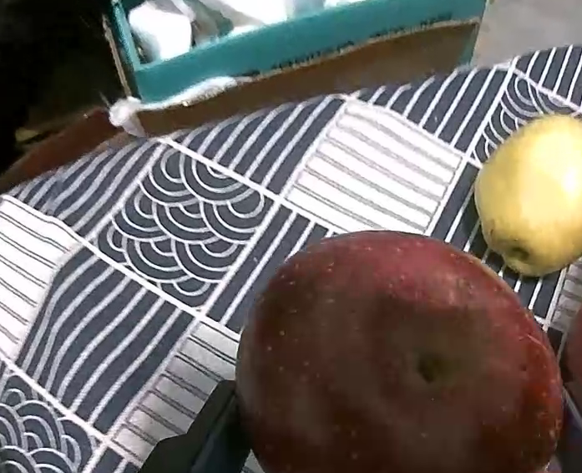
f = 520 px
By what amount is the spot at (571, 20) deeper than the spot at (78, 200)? 711 millimetres.
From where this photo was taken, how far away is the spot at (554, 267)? 215 millimetres.
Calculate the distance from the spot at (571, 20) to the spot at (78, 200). 1135 millimetres.
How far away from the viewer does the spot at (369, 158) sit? 270 millimetres.
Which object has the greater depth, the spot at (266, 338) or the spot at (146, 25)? The spot at (146, 25).
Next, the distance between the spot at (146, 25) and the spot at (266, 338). 460 millimetres.
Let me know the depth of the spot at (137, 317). 230 millimetres.
